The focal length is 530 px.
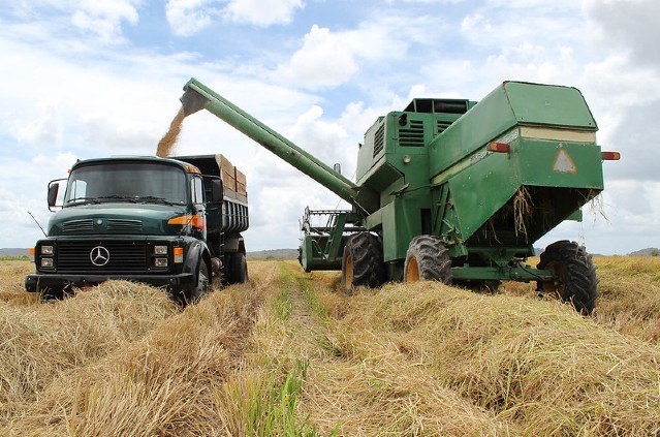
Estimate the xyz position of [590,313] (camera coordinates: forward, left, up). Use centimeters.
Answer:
(702, -346, -126)

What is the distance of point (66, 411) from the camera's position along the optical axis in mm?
2863

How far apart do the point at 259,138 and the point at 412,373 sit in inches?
336

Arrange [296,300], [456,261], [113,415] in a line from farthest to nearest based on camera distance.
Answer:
1. [296,300]
2. [456,261]
3. [113,415]

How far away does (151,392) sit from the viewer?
2.88 metres

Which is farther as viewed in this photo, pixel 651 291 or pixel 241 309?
pixel 651 291

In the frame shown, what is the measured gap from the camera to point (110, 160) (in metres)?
7.76

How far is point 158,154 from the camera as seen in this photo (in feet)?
36.9

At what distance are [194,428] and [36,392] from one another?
118 centimetres

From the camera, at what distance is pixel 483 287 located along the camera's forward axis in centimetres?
874

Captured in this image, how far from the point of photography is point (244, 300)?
8336mm

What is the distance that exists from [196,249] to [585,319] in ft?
16.8

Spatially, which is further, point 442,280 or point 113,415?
point 442,280

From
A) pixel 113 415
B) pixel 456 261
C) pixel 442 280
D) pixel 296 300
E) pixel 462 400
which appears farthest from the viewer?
pixel 296 300

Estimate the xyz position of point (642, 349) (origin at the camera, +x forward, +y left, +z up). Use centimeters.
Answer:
(310, -184, -77)

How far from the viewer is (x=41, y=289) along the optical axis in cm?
683

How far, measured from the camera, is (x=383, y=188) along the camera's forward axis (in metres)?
10.2

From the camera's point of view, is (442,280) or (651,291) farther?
(651,291)

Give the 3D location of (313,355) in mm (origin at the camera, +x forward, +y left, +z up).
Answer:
(4324, 135, -1125)

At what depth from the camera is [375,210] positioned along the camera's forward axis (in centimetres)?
1105

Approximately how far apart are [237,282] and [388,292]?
660 cm

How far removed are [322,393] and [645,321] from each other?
200 inches

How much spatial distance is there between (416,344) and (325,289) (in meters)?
7.04
